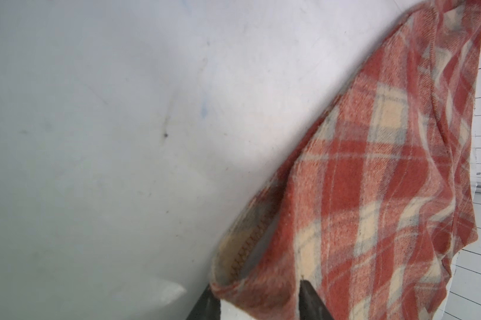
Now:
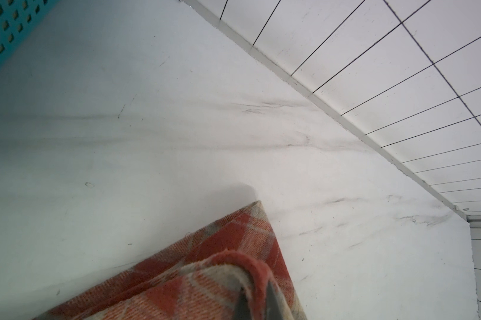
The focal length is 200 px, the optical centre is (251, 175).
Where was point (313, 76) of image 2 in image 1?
out of view
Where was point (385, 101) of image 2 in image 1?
out of view
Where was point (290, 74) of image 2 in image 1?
out of view
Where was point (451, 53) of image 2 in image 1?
out of view
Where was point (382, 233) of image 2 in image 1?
hidden
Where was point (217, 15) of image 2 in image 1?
out of view
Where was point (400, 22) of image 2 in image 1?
out of view
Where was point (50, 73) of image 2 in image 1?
out of view
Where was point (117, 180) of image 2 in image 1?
out of view
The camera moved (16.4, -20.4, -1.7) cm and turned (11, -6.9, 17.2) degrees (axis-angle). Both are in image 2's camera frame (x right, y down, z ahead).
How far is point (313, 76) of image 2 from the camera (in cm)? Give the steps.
Match in image 1: out of view, so can't triangulate
Estimated depth: about 32.3 cm
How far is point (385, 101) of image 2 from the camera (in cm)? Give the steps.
Match in image 1: out of view, so can't triangulate
Estimated depth: about 32.9 cm
